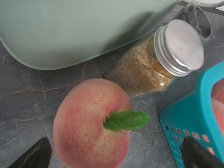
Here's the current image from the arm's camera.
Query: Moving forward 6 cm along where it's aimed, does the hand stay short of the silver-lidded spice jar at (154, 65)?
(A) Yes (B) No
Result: B
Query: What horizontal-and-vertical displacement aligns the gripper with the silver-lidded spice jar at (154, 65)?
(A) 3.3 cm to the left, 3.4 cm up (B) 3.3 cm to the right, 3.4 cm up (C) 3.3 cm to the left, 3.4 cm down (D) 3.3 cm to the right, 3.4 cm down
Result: B
